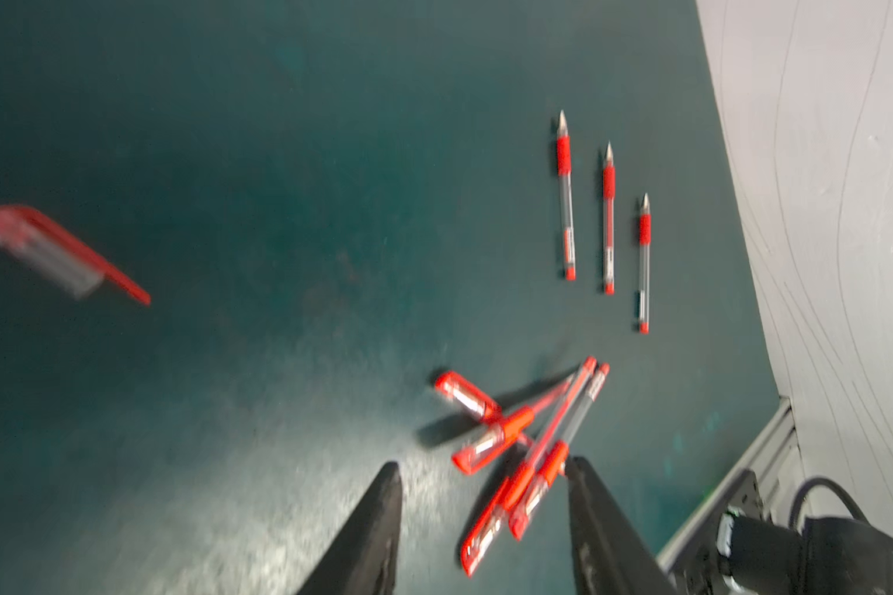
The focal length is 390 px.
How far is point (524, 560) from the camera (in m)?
0.256
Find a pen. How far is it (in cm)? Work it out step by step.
Pixel: (562, 125)
Opposite edges: (561, 111), (570, 280)
Span in pixels = sqrt((570 - 561)^2 + (280 - 111)^2) = 169 px
Physical span: about 13.7 cm
Depth = focal length * physical span / span in pixels = 390 * 13.7 / 169 = 31.6 cm
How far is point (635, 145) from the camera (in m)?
0.427
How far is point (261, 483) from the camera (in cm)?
17.3
